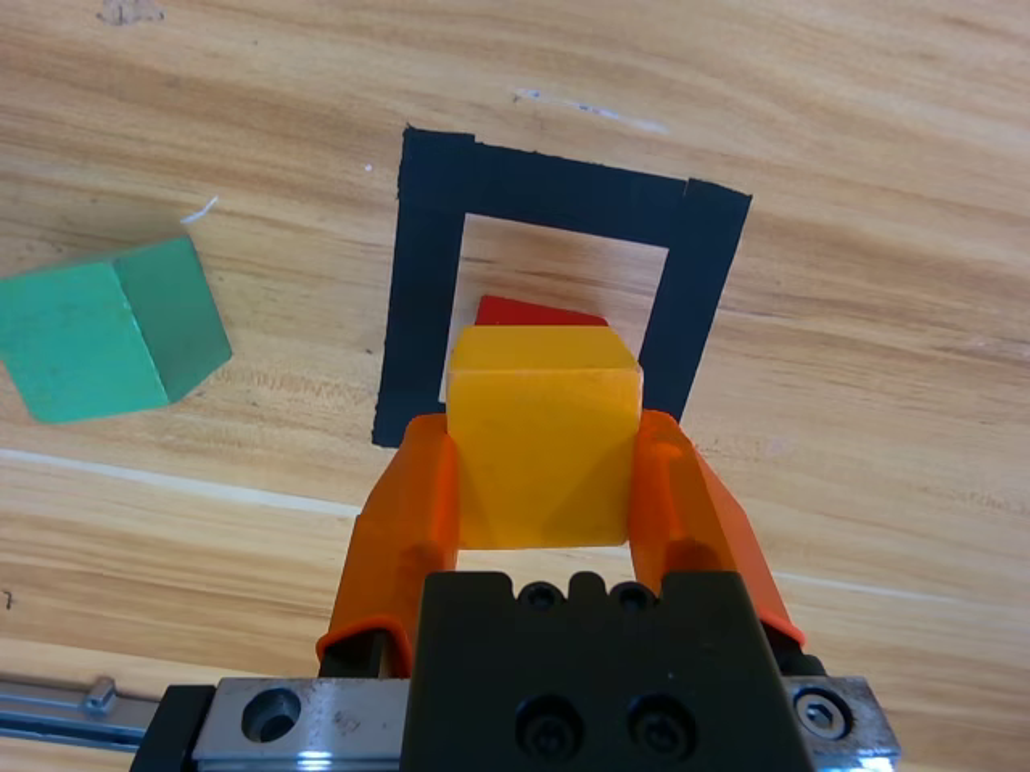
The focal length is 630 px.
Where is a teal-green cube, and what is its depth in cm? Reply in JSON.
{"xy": [113, 333], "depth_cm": 16.1}
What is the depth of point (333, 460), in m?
0.222
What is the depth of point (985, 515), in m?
0.229
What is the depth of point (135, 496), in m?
0.229
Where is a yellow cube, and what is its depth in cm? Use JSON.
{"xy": [541, 398], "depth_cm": 12.6}
